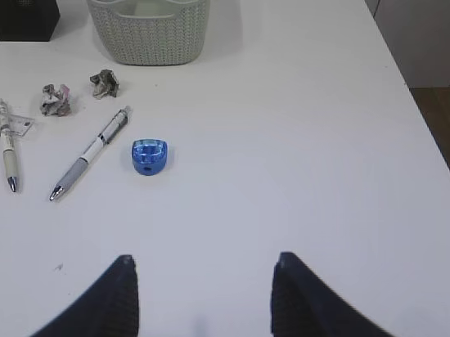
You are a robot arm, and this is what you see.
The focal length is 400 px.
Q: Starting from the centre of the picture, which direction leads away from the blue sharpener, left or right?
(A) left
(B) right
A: B
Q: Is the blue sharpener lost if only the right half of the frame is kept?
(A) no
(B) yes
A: B
